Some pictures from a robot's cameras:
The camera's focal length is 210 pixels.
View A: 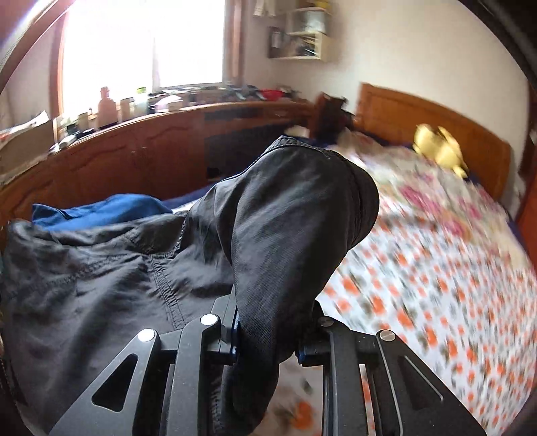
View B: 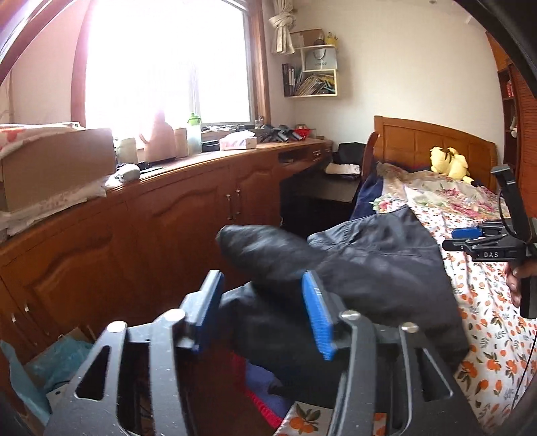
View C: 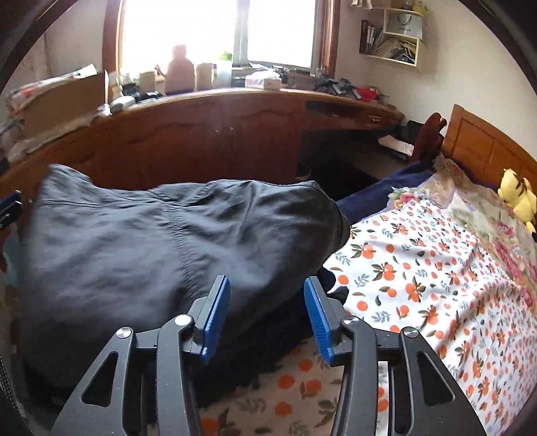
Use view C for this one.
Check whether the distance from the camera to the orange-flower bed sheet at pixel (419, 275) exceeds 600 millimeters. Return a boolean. false
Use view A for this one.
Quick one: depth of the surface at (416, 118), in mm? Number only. 1056
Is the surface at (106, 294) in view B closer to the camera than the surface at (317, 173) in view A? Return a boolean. false
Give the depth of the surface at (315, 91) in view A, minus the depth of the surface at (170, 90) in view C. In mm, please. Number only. 930
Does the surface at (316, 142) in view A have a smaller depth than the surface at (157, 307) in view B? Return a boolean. false
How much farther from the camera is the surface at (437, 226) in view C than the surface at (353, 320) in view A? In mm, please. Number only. 123
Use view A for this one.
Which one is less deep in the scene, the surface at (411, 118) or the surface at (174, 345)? surface at (174, 345)
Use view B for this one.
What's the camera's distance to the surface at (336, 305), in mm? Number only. 84
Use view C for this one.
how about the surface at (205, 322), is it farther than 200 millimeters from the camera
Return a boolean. false
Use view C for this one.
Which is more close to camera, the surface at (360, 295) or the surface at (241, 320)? surface at (241, 320)
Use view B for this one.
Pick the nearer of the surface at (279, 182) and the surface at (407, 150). surface at (279, 182)
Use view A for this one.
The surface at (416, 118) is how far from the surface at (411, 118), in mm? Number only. 39
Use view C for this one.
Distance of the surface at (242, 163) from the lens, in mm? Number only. 763
